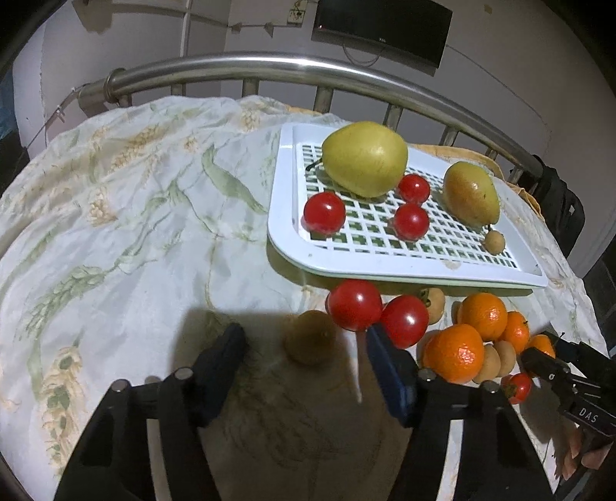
Of point (118, 232) and point (250, 182), the lower depth value goes to point (118, 232).
From the lens, point (265, 204) is about 18.3cm away.
Of point (281, 417) and point (457, 163), the one farther from the camera is point (457, 163).
The distance from the camera to point (260, 348) is 11.2cm.
From the viewpoint of this photo, point (247, 253) is 15.1cm away.
From point (118, 232) to point (247, 253) it is 10.8cm.
The real-world distance between point (250, 182) and point (265, 204) is approximately 3.6cm.
The distance separating point (260, 348) and point (281, 417) is roughly 3.6cm.
